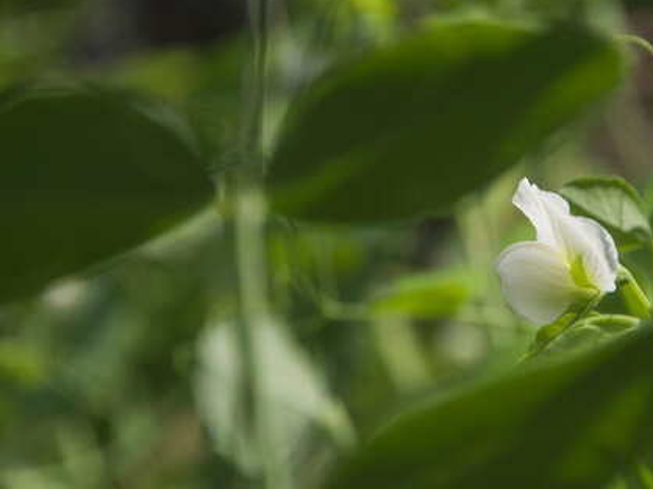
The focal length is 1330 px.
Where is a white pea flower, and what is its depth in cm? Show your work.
Pixel: (555, 260)
Opposite edges: (552, 192), (558, 317)
Size in the image = √((558 - 552)² + (317 - 192)²) = 125 px
True size ≈ 2.6 cm
Depth = focal length · true size / size in the image = 1330 · 2.6 / 125 = 27.7 cm
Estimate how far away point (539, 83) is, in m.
0.31
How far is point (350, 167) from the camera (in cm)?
33.0
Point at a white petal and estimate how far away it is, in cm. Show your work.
Pixel: (538, 281)
Opposite edges: (503, 252), (567, 306)
Size in the image = √((567 - 503)² + (306 - 252)²) = 84 px
True size ≈ 1.8 cm
Depth = focal length · true size / size in the image = 1330 · 1.8 / 84 = 28.5 cm
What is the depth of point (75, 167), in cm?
33.1
